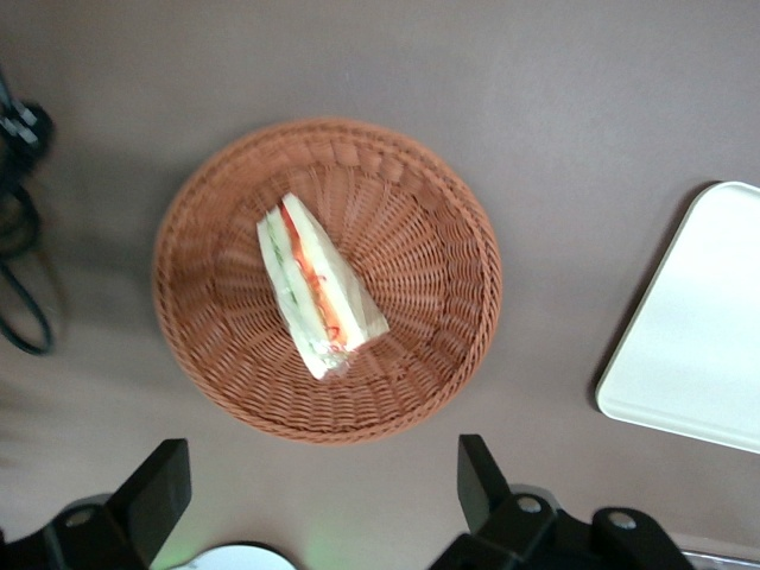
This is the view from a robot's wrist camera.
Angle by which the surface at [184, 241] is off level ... 53 deg
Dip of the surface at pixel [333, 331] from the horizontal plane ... 43 deg
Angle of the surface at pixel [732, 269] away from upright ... 88 deg
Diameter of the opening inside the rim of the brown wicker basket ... 27 cm
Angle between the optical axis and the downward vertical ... 20 deg
